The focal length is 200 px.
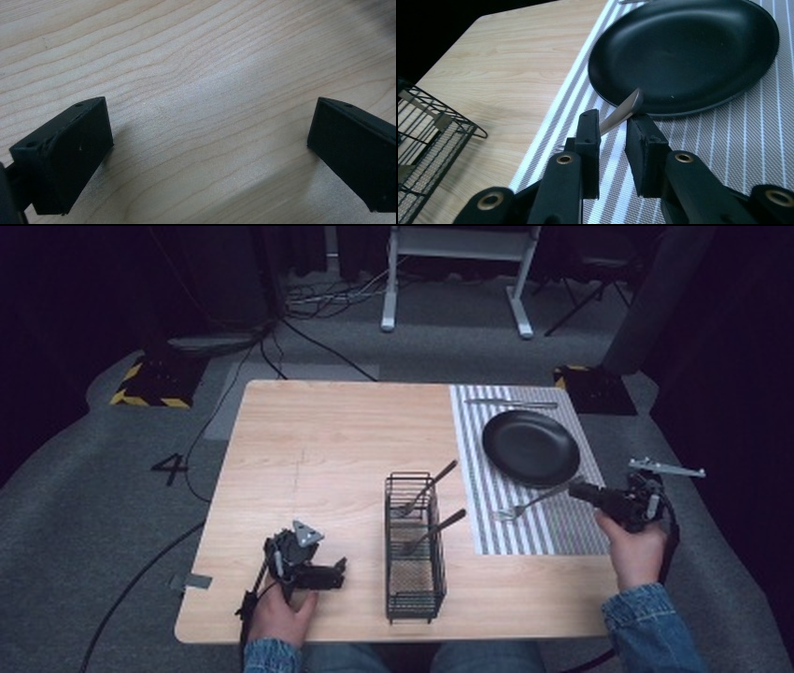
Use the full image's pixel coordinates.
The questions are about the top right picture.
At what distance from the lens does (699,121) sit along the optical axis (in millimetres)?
209

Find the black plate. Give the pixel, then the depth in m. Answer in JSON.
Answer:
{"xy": [686, 51], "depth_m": 0.255}

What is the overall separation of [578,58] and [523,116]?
13.2 centimetres

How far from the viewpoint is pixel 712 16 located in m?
0.264

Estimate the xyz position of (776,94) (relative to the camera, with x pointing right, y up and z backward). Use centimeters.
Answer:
(17.6, 1.8, -19.6)

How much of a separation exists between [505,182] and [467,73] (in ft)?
1.090

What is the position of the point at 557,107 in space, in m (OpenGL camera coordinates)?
(-0.056, 0.006, -0.297)

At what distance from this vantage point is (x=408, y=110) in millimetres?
471

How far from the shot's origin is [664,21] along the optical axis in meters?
0.295

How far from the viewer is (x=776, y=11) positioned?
248 millimetres

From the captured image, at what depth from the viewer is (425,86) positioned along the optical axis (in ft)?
1.689

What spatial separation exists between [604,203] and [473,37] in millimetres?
608

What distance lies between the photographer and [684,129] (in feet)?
0.690

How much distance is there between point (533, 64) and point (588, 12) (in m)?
0.161

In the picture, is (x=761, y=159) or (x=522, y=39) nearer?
(x=761, y=159)

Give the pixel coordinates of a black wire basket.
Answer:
(430, 140)

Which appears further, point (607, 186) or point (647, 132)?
point (607, 186)

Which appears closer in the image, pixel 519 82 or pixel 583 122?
pixel 583 122

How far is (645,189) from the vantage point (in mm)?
79
